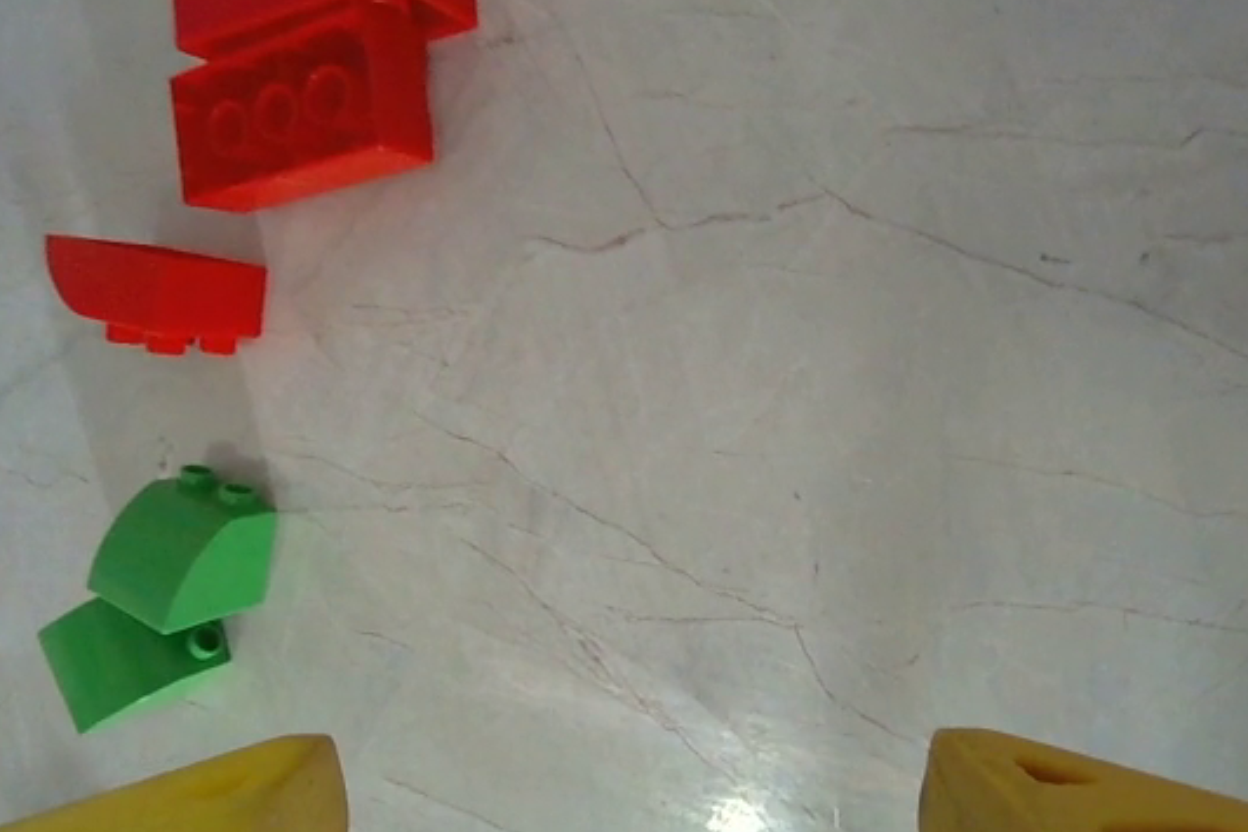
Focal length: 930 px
Is the red lego at 160,302 narrow enough for the jaws at an opening of 5 centimetres?
Answer: Yep
Which way, right or left, should the red lego at 160,302 be shifted to be centred horizontally in the image?
Answer: right
